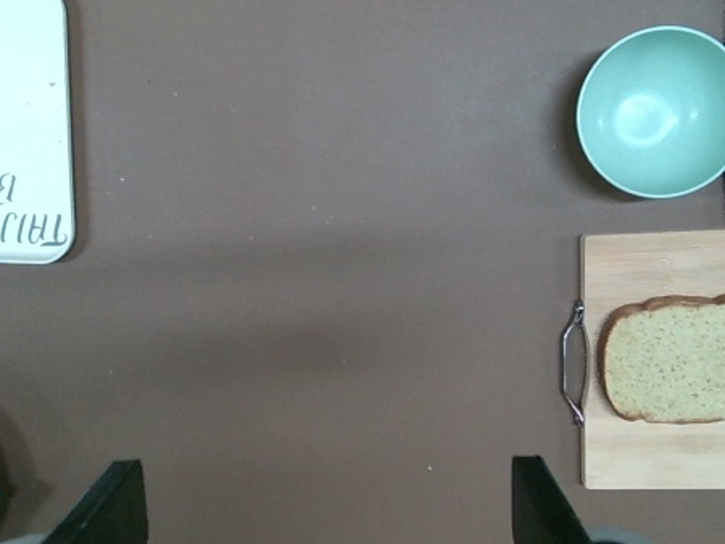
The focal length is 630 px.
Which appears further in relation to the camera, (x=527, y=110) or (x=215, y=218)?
(x=215, y=218)

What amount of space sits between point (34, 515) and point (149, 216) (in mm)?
339

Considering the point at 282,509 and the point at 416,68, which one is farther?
the point at 282,509

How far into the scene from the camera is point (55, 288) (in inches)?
23.98

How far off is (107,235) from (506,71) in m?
0.399

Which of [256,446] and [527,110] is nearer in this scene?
[527,110]

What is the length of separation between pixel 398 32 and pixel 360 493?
43.0cm

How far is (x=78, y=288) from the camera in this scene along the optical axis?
60.6cm

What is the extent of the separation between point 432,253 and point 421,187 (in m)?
0.061

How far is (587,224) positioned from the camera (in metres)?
0.548

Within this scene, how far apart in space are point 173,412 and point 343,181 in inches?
11.10

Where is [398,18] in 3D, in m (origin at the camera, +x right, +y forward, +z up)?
(0.032, 0.533, 0.222)

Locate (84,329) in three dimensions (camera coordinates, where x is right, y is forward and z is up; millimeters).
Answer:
(-271, 613, -55)

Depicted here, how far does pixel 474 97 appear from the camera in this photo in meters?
0.538

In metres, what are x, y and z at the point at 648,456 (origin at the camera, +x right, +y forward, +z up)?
(0.259, 0.566, -0.167)

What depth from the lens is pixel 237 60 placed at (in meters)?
0.554

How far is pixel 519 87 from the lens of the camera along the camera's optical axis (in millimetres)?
533

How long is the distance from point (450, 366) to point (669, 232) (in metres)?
0.225

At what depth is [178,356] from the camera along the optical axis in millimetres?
607

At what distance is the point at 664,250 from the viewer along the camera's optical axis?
0.534 metres

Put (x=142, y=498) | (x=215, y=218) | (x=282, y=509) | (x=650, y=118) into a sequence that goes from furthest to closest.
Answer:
(x=282, y=509), (x=215, y=218), (x=650, y=118), (x=142, y=498)

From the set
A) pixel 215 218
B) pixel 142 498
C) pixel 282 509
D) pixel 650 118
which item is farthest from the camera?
pixel 282 509

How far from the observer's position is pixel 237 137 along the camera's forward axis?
56.5cm
